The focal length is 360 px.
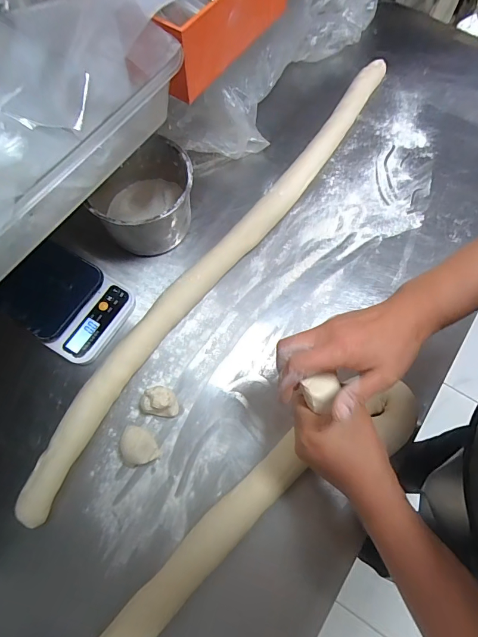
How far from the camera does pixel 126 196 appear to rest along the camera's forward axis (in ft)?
2.028

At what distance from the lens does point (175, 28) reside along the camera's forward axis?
31.6cm

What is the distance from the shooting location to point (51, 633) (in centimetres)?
40.4

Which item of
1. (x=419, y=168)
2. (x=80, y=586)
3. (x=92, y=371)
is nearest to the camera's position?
(x=80, y=586)

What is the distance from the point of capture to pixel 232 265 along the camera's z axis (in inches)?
22.34

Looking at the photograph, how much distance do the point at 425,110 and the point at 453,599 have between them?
2.619ft

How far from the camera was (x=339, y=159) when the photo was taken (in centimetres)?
66.9

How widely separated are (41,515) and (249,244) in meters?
0.457

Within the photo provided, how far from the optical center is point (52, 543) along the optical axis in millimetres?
440

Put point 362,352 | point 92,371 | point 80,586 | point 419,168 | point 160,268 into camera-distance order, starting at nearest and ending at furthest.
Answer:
point 362,352, point 80,586, point 92,371, point 160,268, point 419,168

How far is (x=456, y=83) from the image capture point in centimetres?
75.4

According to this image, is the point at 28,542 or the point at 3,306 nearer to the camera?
the point at 28,542

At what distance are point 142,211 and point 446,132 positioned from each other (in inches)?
23.42

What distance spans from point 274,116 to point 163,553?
28.75 inches

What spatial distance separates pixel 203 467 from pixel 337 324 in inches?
10.76

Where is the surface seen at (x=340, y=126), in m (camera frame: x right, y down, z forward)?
(0.185, -0.350, 0.660)

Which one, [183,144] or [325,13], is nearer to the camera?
[183,144]

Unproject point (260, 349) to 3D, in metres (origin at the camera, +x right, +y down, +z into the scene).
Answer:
(0.032, 0.046, 0.542)

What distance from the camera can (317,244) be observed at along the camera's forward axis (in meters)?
0.605

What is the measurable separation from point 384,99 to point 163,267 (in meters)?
0.556

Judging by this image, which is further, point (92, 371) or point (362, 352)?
point (92, 371)

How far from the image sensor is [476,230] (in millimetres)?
612

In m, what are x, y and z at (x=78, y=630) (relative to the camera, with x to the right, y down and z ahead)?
(-0.180, 0.349, 0.405)
